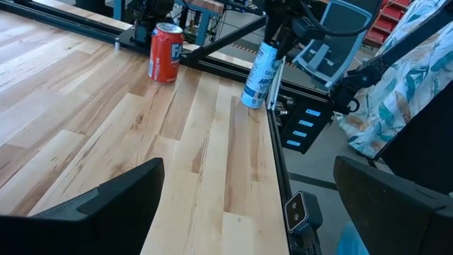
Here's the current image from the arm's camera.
From the image, the width of the can at (167, 39) is estimated at 6.2 centimetres.
In real life, the can at (167, 39) is about 12.8 centimetres long.
